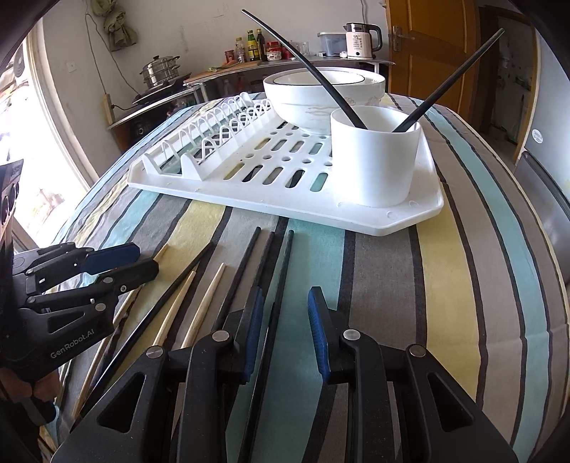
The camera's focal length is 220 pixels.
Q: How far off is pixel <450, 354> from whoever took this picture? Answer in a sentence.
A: It's roughly 8.9 cm from the lens.
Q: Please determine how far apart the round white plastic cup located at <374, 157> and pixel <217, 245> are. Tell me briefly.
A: Just about 13.0 cm.
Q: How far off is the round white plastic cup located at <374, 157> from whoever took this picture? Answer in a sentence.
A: It's 12.4 cm away.
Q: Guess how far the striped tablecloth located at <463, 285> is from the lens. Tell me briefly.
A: Roughly 11.4 cm.
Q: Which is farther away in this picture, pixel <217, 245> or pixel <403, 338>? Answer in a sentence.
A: I think pixel <217, 245>.
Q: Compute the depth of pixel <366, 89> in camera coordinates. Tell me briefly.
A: Roughly 17.4 cm from the viewpoint.
